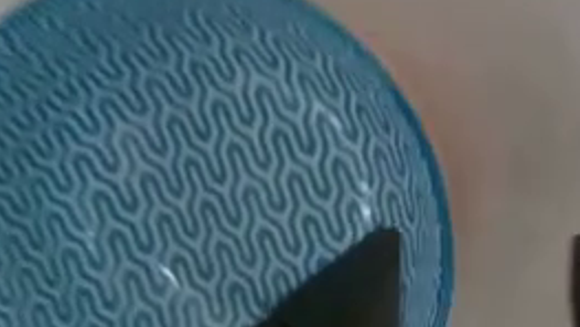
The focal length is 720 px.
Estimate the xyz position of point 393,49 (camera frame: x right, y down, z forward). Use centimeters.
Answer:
(2.7, -2.9, 18.3)

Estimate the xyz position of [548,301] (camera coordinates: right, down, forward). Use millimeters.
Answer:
(67, 36, 179)

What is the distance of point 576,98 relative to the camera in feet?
0.554

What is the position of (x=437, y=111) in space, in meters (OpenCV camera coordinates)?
(0.038, -0.013, 0.181)

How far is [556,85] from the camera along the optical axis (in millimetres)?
170

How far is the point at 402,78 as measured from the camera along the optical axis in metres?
0.183

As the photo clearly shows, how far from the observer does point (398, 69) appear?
0.183 m

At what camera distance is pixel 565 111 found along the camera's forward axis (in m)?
0.170

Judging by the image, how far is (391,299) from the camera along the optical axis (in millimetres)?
87

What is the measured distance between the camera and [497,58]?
0.174m

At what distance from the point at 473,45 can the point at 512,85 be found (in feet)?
0.047

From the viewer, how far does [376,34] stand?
18.3 cm

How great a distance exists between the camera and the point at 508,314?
183 mm
